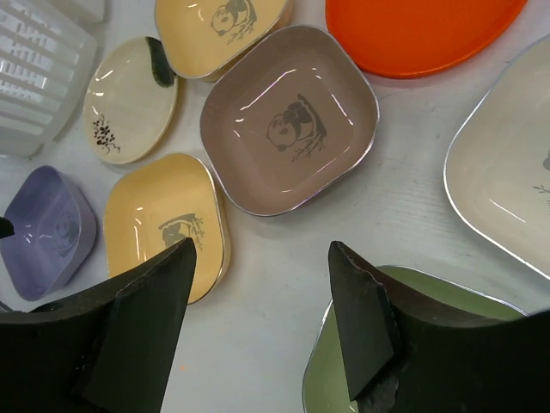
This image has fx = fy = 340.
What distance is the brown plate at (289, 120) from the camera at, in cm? 31.1
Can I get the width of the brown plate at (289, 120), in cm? 14.4
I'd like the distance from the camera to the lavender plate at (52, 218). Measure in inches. 17.6
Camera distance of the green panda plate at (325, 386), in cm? 25.4
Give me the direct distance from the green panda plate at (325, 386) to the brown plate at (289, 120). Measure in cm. 22.5
